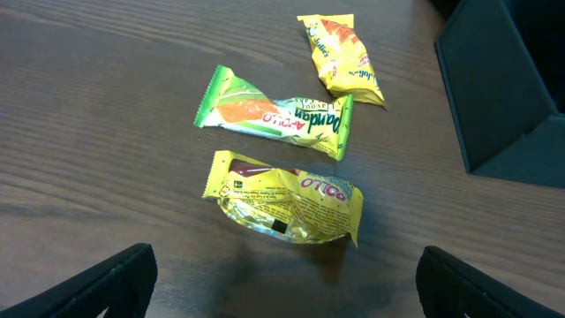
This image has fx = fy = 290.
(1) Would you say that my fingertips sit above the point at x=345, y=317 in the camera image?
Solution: yes
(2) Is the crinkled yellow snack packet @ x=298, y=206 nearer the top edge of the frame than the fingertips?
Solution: yes
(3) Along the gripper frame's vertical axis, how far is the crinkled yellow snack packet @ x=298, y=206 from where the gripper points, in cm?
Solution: 3.6 down
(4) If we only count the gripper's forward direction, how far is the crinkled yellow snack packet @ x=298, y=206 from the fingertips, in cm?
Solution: 8.2
